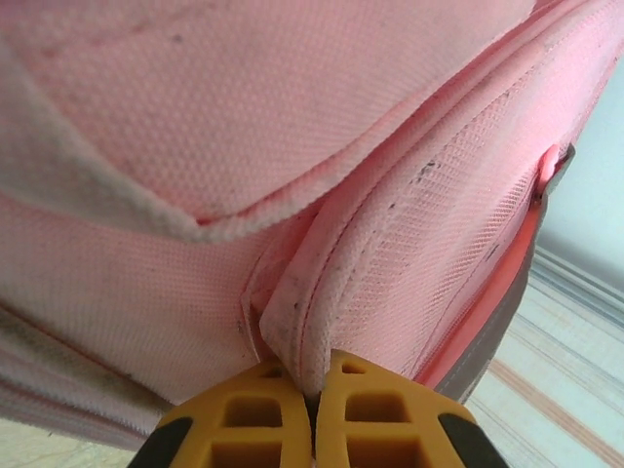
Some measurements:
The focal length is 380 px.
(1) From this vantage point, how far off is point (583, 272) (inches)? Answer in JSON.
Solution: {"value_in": 30.9}
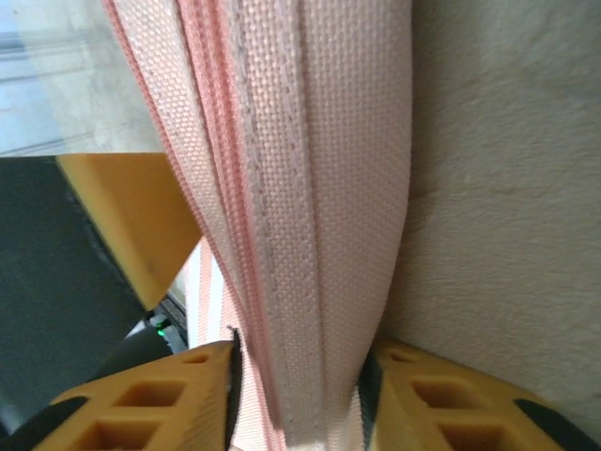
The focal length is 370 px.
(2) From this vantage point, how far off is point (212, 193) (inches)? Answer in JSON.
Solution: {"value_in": 2.5}
